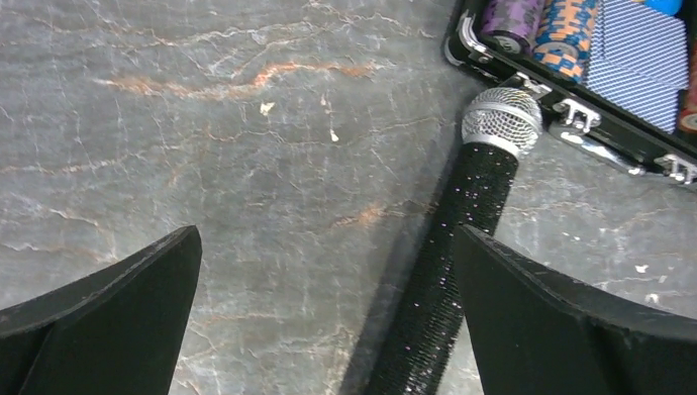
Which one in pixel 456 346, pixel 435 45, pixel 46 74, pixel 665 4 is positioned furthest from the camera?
pixel 665 4

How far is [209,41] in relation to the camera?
0.270 m

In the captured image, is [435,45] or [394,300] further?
[435,45]

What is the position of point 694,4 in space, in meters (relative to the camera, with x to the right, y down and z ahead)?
(0.297, -0.166, 0.379)

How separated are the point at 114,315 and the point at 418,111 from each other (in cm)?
25.6

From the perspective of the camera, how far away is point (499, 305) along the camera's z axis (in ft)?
0.369

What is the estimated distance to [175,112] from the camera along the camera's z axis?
0.259 metres

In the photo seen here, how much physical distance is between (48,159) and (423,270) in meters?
0.224

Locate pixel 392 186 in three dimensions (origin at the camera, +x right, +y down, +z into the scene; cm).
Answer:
(2.9, -0.8, 29.7)

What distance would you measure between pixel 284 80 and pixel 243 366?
0.584ft

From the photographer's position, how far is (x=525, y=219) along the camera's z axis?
32.6cm

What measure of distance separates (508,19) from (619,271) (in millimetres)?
212

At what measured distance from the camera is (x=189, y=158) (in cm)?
25.9

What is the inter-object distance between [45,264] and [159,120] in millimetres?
100

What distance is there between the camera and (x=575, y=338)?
78 millimetres

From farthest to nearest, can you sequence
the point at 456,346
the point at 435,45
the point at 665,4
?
the point at 665,4
the point at 435,45
the point at 456,346

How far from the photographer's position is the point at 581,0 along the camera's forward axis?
1.014 feet

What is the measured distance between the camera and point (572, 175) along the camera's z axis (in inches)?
13.53

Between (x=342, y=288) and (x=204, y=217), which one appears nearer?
(x=204, y=217)

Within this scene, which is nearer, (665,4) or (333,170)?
(333,170)

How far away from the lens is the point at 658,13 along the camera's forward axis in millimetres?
355

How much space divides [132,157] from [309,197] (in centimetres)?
10.8

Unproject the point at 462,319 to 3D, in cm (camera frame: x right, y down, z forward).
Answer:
(6.7, 7.2, 26.4)
